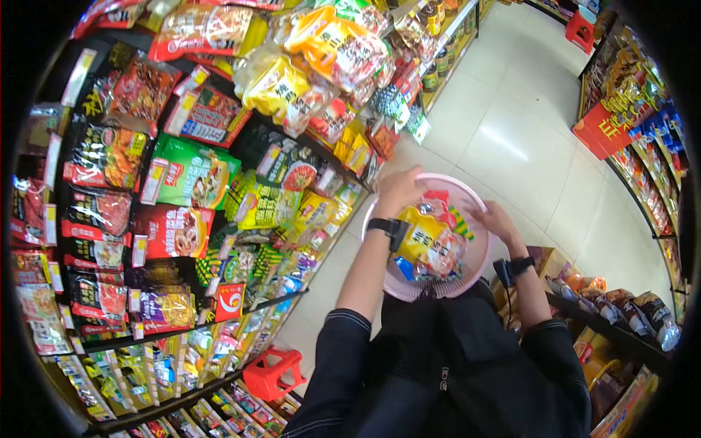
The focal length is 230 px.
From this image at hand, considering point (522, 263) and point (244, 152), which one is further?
point (244, 152)

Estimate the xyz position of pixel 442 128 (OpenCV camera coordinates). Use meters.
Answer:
(0.605, -0.671, 1.329)

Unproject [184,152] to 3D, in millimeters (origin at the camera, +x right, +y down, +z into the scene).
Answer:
(-441, -199, 444)

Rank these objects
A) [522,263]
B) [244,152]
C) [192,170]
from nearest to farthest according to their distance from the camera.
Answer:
1. [522,263]
2. [192,170]
3. [244,152]

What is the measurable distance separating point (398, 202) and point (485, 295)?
0.345m

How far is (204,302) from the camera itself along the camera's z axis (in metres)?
0.787

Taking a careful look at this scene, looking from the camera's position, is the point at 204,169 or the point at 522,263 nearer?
the point at 522,263

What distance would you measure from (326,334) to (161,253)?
0.578 meters

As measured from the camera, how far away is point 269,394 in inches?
49.48

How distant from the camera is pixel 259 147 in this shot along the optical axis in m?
0.707

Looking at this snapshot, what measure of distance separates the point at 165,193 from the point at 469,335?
763 mm

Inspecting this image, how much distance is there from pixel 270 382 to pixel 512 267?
1626mm

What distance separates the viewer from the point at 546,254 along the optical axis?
32.57 inches

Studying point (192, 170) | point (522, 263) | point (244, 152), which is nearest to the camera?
point (522, 263)

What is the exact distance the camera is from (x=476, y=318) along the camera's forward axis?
1.164 feet

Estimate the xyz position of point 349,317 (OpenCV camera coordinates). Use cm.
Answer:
(-0.6, 15.2, 36.2)

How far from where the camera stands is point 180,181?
0.461m

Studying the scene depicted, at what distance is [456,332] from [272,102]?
556 millimetres

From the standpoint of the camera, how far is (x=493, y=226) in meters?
0.435

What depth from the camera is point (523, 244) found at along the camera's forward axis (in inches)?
14.97

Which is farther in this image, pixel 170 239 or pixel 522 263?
pixel 170 239

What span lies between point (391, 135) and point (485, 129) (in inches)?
27.26

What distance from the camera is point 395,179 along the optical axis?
18.39 inches
